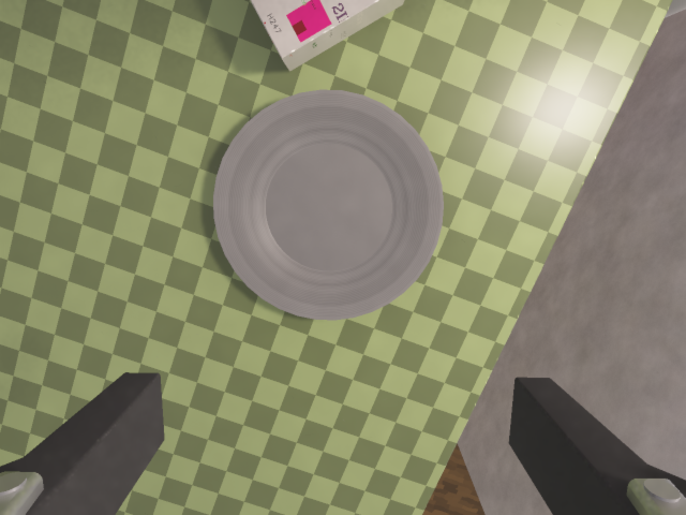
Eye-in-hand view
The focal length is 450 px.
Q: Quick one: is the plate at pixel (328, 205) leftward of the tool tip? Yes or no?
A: Yes
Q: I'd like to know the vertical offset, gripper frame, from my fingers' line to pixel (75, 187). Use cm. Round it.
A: 4 cm up
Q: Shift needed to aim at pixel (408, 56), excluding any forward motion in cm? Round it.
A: 6 cm to the right, 16 cm up
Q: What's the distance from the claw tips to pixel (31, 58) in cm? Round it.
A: Approximately 44 cm
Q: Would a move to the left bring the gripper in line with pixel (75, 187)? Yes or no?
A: Yes
